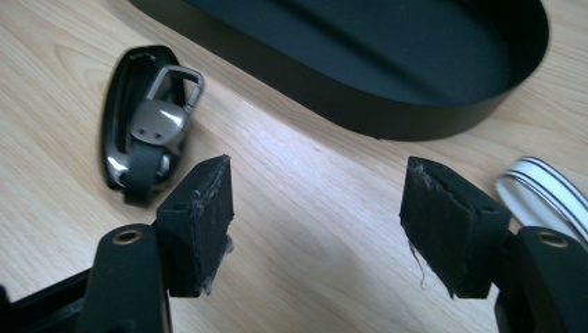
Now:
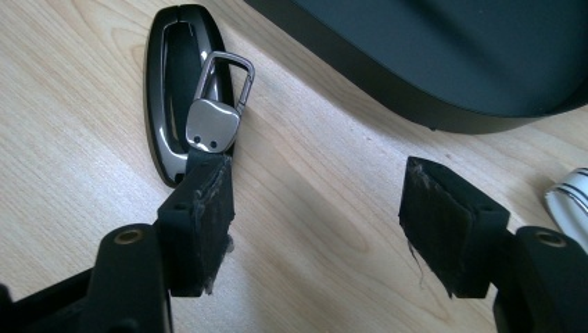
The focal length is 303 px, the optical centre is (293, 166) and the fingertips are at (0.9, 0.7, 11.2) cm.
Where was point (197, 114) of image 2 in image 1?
[144, 110]
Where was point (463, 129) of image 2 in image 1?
[407, 136]
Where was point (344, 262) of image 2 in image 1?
[298, 271]
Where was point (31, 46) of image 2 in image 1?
[5, 83]
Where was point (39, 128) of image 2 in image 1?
out of view
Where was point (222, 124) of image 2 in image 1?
[168, 118]
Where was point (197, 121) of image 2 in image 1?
[143, 115]
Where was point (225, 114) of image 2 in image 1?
[172, 111]
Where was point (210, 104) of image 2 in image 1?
[158, 103]
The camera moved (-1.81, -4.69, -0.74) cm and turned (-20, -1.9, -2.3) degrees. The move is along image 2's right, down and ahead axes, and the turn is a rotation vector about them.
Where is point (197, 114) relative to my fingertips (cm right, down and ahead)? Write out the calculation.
Same point in image 1: (144, 110)
Lens distortion: small
Corrected for the turn = (144, 110) rotated by (20, 1.9, 2.3) degrees = (141, -17)
Disparity in y = -17 − 114 = -131 px
Pixels from centre = -17 − 166 = -183 px
Depth = (focal length × move down − pixels from centre × move ahead) ÷ disparity = (303 × (-4.69) − (-183) × (-0.74)) ÷ (-131) = (-1421.07 − 135.42) ÷ (-131) = -1556.49 ÷ (-131) = 11.9 cm
Right of the camera = (x − centre x) × depth ÷ focal length = (197 − 293) × 11.9 ÷ 303 = -3.8 cm
Down from the camera = (y − centre y) × depth ÷ focal length = (114 − 166) × 11.9 ÷ 303 = -2.0 cm
From the fingertips = (right, down, depth) − fingertips = (-3.8, -2.0, 11.9) − (0.9, 0.7, 11.2) = (-4.7, -2.7, 0.7) cm
Between the fingers? no
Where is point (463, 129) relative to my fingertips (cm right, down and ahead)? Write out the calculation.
Same point in image 1: (407, 136)
Lens distortion: small
Corrected for the turn = (407, 136) rotated by (20, 1.9, 2.3) degrees = (435, 25)
Disparity in y = 25 − 129 = -104 px
Pixels from centre = 25 − 166 = -141 px
Depth = (focal length × move down − pixels from centre × move ahead) ÷ disparity = (303 × (-4.69) − (-141) × (-0.74)) ÷ (-104) = (-1421.07 − 104.34) ÷ (-104) = -1525.41 ÷ (-104) = 14.7 cm
Right of the camera = (x − centre x) × depth ÷ focal length = (463 − 293) × 14.7 ÷ 303 = 8.2 cm
Down from the camera = (y − centre y) × depth ÷ focal length = (129 − 166) × 14.7 ÷ 303 = -1.8 cm
From the fingertips = (right, down, depth) − fingertips = (8.2, -1.8, 14.7) − (0.9, 0.7, 11.2) = (7.3, -2.5, 3.5) cm
Between the fingers? no
